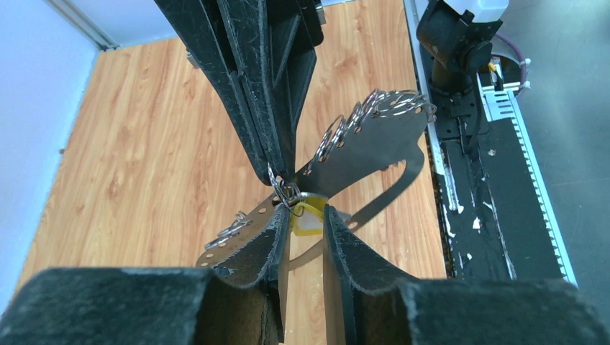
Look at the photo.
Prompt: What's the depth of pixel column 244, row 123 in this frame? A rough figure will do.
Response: I'd say 13 cm.

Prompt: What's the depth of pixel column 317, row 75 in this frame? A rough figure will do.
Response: I'd say 56 cm.

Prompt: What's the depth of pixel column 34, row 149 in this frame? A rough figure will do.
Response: I'd say 61 cm.

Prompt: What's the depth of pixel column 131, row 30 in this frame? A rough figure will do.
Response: I'd say 76 cm.

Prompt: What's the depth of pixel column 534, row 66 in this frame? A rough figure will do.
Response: I'd say 47 cm.

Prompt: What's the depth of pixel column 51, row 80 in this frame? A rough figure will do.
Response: I'd say 66 cm.

